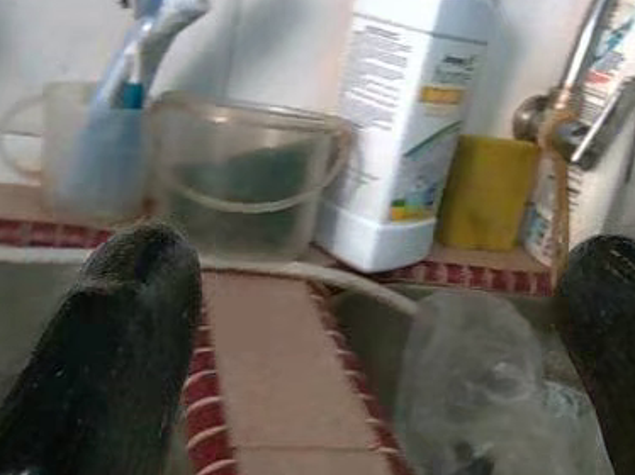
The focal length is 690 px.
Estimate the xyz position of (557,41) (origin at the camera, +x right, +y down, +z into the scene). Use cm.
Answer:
(19.2, -15.7, 53.5)

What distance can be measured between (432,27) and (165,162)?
177mm

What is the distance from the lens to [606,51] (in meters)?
0.509

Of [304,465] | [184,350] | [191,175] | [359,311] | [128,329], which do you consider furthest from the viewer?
[359,311]

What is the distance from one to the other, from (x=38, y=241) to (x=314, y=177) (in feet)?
0.564

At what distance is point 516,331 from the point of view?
19.78 inches

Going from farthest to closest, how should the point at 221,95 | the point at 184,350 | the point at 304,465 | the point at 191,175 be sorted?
the point at 221,95 → the point at 191,175 → the point at 304,465 → the point at 184,350

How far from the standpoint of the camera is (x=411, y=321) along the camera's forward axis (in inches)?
17.70

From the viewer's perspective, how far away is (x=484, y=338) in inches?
18.92

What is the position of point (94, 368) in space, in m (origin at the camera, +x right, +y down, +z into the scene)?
(-0.021, 0.012, 0.066)

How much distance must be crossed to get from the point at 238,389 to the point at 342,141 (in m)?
0.188

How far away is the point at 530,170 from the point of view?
54.4 cm

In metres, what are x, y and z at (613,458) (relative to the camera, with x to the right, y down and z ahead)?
(0.038, 0.028, 0.087)

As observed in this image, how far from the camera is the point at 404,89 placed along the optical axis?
1.377 ft

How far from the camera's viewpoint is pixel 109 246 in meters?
0.091

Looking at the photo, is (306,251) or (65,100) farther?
(306,251)

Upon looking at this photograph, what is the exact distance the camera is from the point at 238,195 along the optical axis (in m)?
0.397

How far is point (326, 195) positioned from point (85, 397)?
406 millimetres

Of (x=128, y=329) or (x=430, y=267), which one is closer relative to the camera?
(x=128, y=329)

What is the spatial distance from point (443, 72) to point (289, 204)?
12.9cm

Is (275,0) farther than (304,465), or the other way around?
(275,0)

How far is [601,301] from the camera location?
91 mm

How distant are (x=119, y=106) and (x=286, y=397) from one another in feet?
0.697
